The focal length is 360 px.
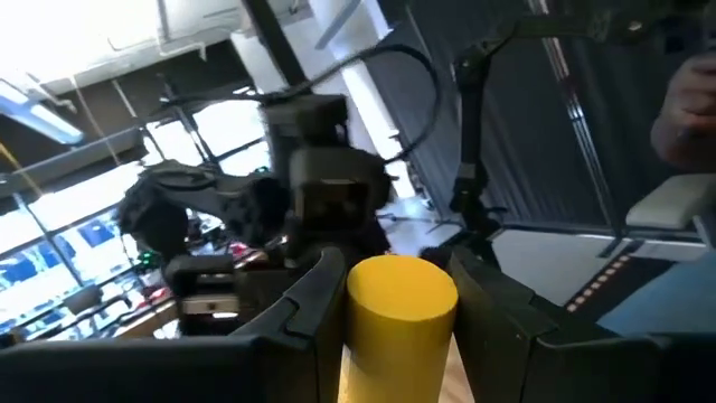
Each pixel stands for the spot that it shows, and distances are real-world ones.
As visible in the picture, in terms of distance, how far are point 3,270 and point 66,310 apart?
0.710m

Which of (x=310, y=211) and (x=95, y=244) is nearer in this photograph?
(x=310, y=211)

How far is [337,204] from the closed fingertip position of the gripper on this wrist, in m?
0.117

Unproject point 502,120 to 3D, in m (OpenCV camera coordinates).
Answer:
(0.880, -0.528, 2.250)

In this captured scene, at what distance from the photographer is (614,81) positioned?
1.620m

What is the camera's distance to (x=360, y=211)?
228 mm

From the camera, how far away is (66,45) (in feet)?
10.377

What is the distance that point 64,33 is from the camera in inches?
120.33

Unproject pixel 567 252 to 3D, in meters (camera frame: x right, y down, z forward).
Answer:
(1.199, 0.275, 2.093)

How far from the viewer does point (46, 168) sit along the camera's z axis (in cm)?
350.4

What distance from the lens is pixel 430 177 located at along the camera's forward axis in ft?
10.722

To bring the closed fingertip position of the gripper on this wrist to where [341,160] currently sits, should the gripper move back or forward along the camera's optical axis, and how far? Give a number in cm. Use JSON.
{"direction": "forward", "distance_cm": 11.1}

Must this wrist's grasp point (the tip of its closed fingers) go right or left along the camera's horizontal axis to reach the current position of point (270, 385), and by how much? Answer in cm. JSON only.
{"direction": "left", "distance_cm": 2.0}

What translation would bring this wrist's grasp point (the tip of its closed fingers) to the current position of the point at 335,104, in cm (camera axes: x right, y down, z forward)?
(-3.0, -9.4, 16.0)

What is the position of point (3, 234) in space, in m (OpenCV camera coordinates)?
(-3.356, 0.276, 3.369)

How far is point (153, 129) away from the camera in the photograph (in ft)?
12.014

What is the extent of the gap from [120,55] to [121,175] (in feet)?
3.909

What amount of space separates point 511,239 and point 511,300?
272.7 centimetres

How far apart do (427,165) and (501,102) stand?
108.8 cm

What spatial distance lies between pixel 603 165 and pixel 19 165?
4796 millimetres

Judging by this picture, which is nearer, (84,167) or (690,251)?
(690,251)

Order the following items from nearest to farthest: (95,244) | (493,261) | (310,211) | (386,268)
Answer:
(386,268), (310,211), (493,261), (95,244)

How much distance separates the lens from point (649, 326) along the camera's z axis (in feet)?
2.096

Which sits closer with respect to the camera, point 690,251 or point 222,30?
point 690,251

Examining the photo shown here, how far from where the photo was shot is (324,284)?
0.079 m

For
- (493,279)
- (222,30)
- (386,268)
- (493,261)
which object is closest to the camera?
(493,279)

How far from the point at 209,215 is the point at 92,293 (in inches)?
155.19
